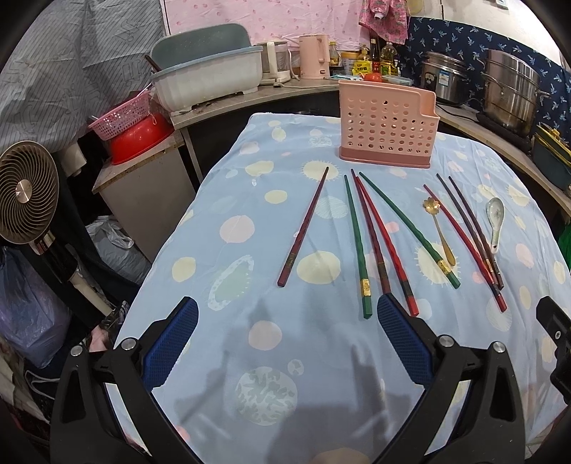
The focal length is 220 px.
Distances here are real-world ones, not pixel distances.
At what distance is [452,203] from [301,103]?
75.1cm

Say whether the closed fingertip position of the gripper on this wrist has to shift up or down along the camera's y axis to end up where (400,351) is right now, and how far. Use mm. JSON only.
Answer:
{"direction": "down", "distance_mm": 19}

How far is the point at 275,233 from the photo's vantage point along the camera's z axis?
268 mm

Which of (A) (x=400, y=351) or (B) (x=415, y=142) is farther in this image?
(B) (x=415, y=142)

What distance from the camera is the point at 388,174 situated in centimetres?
34.1

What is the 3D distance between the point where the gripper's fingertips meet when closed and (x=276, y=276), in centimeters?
9.4

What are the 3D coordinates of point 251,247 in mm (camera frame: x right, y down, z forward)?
(-40, 18, 255)

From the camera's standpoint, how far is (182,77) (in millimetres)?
517

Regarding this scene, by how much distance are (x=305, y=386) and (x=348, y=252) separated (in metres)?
0.148

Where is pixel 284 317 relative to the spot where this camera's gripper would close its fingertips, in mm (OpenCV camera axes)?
(-1, 44, 60)

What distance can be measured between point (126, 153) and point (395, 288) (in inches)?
34.11

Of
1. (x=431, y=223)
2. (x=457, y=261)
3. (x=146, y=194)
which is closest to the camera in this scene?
(x=457, y=261)

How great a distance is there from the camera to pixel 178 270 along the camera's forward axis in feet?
0.779

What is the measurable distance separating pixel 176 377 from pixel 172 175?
0.672m

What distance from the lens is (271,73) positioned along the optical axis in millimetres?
770

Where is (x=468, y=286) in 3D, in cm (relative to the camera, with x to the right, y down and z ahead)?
(20.9, 6.3, 18.1)

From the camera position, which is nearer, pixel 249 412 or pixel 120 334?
pixel 249 412

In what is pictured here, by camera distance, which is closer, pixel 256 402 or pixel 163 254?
pixel 256 402

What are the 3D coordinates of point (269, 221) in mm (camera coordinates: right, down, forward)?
(-20, -13, 283)

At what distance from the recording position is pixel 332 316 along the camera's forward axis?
0.611 ft

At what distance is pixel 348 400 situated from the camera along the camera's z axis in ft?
0.427

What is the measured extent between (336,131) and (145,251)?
0.831 metres

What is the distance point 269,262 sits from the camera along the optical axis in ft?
0.780

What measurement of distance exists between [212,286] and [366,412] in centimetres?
19.0

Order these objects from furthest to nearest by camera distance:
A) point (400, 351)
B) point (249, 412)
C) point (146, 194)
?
point (146, 194) > point (249, 412) > point (400, 351)

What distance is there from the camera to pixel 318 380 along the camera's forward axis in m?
0.146

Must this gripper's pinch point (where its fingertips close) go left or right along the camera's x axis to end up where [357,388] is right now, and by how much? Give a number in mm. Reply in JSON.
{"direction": "right", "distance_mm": 58}
